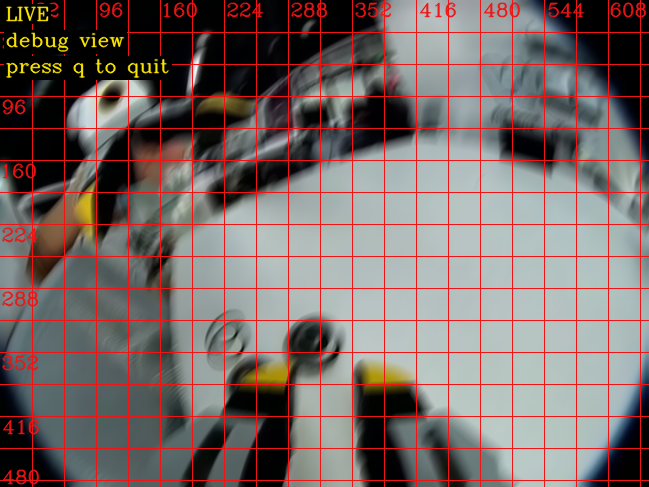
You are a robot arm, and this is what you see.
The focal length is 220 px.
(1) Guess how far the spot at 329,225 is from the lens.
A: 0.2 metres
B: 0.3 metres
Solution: B
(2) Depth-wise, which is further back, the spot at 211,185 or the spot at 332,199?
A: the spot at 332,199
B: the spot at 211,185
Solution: B
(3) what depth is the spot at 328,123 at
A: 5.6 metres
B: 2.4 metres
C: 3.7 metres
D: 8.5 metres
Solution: B
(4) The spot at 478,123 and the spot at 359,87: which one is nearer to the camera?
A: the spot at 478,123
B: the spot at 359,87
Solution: A
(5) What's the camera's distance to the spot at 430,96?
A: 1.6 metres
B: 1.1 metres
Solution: A
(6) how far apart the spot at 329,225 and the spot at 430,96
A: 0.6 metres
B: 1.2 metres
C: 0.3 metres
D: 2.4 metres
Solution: D
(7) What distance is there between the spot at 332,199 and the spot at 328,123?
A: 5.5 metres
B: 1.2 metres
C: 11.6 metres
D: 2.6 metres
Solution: D
